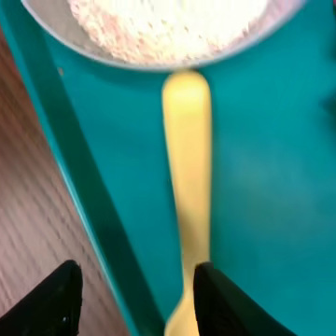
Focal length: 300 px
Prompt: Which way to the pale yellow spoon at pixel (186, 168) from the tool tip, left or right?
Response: Right.

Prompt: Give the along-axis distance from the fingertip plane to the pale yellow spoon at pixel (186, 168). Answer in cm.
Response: Roughly 5.7 cm.

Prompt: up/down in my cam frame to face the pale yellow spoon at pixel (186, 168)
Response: Up.

